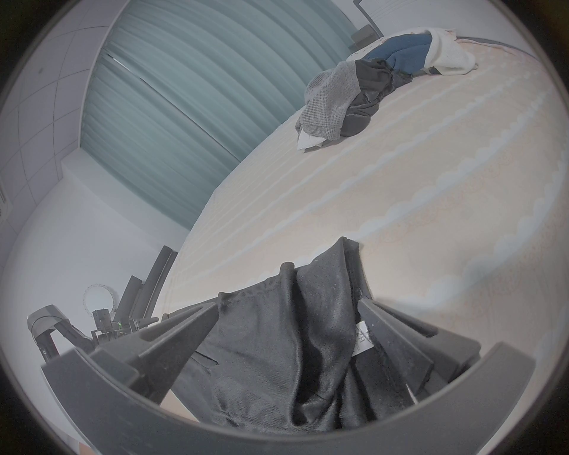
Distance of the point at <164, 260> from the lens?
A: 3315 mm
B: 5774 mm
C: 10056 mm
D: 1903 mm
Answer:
D
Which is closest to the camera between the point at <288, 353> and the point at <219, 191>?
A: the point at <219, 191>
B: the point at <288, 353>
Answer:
B
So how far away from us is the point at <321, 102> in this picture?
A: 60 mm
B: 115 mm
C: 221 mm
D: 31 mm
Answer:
C
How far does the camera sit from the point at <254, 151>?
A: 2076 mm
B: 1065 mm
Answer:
B
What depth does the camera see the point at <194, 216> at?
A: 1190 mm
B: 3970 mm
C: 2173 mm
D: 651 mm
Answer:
C
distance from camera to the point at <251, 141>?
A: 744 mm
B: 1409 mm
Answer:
B
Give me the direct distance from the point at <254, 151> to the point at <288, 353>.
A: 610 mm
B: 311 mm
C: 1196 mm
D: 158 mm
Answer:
C
